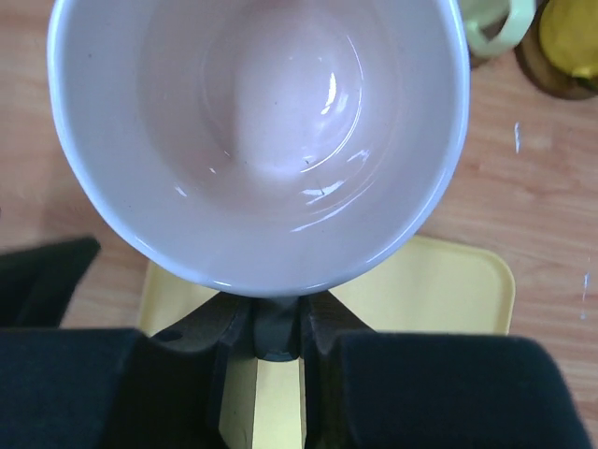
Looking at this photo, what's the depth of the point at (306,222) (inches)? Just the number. 5
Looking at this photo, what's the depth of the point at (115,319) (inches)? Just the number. 12
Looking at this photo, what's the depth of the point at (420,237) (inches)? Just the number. 12
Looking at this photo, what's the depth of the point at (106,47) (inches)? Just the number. 3
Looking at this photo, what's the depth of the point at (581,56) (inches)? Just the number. 11
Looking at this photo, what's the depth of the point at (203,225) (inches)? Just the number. 4
